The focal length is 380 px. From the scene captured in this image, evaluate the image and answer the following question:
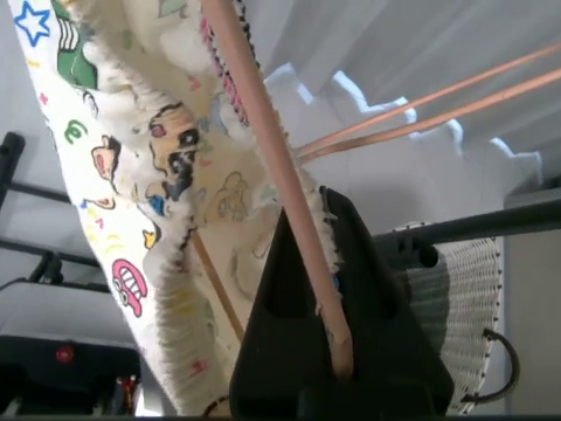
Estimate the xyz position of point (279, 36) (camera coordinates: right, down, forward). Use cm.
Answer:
(-0.3, -43.4, 93.7)

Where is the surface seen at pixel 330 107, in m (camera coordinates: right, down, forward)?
(0.156, -0.332, 1.207)

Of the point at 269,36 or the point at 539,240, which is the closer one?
the point at 269,36

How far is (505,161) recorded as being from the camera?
137.5cm

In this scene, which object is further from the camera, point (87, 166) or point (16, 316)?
point (16, 316)

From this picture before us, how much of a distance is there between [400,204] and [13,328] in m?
1.061

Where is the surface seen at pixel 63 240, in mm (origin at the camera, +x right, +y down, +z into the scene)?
(-548, 75, 946)

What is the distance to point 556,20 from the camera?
770mm

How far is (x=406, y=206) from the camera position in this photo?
4.052 ft

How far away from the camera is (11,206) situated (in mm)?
924

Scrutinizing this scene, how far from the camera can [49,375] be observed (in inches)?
27.69

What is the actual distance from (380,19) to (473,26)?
0.211 metres

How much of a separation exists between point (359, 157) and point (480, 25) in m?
0.491

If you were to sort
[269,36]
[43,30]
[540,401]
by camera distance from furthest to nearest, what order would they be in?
1. [540,401]
2. [269,36]
3. [43,30]

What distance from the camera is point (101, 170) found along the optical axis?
0.807 ft

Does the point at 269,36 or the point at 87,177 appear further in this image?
the point at 269,36

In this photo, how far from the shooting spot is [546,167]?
4.409ft

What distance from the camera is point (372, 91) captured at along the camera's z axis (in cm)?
118.1

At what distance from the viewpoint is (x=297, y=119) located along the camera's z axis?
3.846 ft

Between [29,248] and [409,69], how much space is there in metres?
1.090

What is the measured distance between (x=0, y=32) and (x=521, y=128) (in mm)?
1555

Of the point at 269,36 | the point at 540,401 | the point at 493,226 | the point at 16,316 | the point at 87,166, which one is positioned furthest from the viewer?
the point at 540,401

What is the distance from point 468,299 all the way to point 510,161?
802 millimetres
